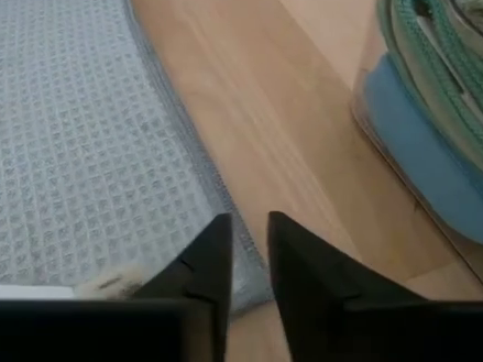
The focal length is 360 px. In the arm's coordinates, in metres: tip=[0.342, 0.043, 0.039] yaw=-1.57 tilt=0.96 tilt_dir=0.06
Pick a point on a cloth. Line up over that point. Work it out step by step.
Cloth: pixel (460, 193)
Spot straight below the gripper: (249, 275)
Gap right in the image ≈ 0.080 m
Gap up in the image ≈ 0.020 m
Image right, in the arm's axes = (cos(yaw), sin(yaw)) = (cos(-1.57), sin(-1.57)) = (0.001, -1.000)
Image up, in the arm's axes = (-sin(yaw), cos(yaw)) = (1.000, 0.001)
Move = gap right · image right + gap up · image up = 0.080 · (0.001, -1.000) + 0.020 · (1.000, 0.001) = (0.020, -0.080) m
Goal = tip + move = (0.342, 0.043) + (0.020, -0.080) = (0.362, -0.037) m
Distance to move = √(0.020² + (-0.080)²) = 0.082 m
Lined up to begin with (within 0.02 m)? 0.082 ≥ 0.02, so no
